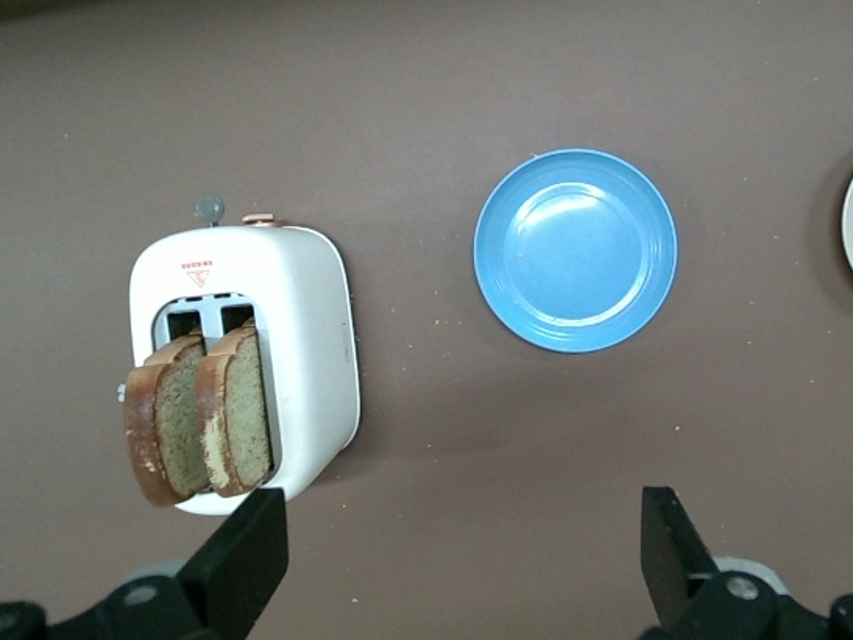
If the image were rotated a full 360 degrees, which side would the white toaster be on, right or left?
a) right b) left
Answer: b
If the left half of the photo were blacked out, could you still see the white toaster?
a) no b) yes
Answer: a
